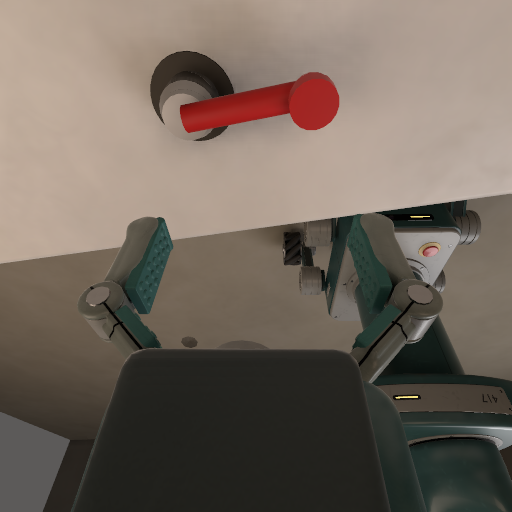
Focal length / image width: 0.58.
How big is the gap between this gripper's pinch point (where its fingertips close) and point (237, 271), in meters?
1.38

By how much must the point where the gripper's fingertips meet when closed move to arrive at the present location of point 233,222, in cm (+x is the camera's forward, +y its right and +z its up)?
(16.2, -2.2, 2.0)

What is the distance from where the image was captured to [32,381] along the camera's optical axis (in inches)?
101.89

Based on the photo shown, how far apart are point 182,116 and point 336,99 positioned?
0.09 m

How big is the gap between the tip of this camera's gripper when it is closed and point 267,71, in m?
0.13

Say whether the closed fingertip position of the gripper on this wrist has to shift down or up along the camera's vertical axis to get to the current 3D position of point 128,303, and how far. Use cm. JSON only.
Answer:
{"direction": "down", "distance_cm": 2.5}

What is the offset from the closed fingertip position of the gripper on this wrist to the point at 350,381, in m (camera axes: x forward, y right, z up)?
(-0.083, 0.010, -0.026)

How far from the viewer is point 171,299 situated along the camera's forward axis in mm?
1677

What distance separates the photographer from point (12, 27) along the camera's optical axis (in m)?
0.18

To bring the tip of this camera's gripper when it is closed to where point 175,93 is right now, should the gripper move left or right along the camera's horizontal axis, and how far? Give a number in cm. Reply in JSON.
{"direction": "left", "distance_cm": 4.7}

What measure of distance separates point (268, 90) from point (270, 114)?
12 mm

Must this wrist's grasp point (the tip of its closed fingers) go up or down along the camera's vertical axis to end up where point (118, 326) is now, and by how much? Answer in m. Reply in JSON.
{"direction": "down", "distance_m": 0.030}

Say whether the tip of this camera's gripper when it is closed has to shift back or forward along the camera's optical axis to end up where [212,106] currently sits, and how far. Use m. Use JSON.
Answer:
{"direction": "forward", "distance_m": 0.054}

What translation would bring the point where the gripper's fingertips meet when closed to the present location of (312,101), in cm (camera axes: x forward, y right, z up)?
(3.9, 2.8, 7.0)

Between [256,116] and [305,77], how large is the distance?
0.03 metres

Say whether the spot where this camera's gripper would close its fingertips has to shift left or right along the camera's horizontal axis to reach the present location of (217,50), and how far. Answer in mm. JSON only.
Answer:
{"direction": "left", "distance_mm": 24}

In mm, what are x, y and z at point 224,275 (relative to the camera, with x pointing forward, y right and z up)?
(1518, -156, -97)

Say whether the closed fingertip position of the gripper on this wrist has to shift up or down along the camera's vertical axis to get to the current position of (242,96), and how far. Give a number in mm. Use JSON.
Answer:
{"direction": "up", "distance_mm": 79}

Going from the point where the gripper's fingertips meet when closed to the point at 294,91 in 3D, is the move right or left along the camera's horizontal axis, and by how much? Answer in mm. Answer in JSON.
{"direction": "right", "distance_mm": 19}

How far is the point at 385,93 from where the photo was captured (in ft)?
0.66
